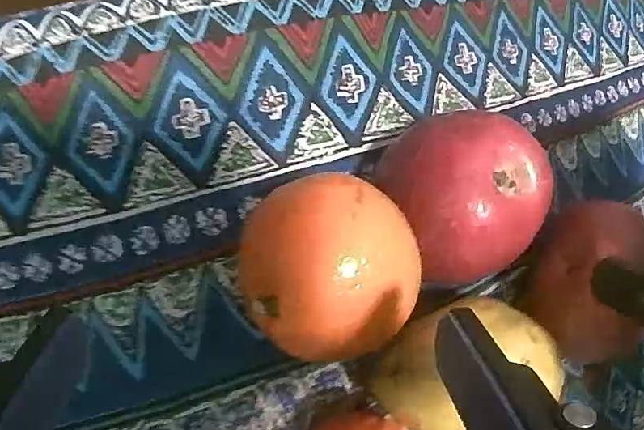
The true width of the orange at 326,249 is 6 centimetres.
